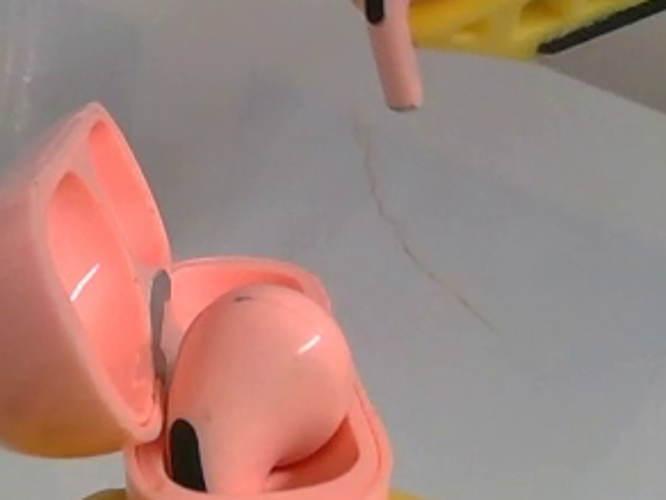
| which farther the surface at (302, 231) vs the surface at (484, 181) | surface at (484, 181) |
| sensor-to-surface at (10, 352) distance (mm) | 64 |
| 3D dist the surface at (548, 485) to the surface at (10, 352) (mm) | 266 |
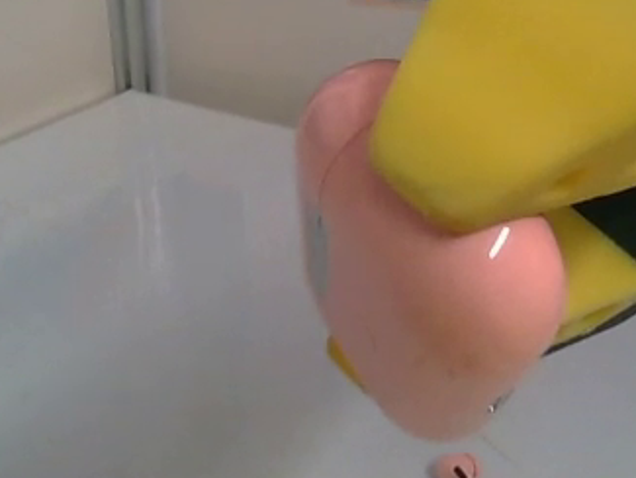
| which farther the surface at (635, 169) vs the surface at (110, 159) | surface at (110, 159) |
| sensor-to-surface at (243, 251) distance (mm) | 539 |
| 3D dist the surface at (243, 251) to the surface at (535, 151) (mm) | 467 |
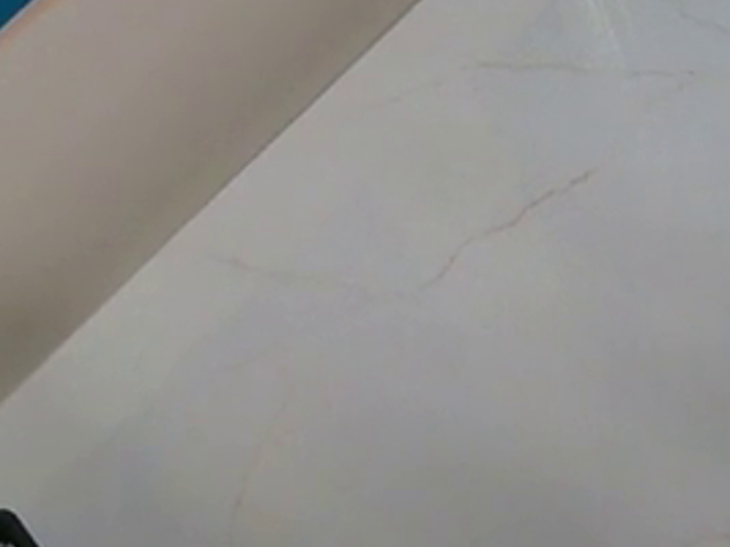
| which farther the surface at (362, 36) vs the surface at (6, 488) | surface at (362, 36) |
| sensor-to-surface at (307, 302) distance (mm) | 517 |
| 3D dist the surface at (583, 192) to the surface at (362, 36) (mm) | 293 |
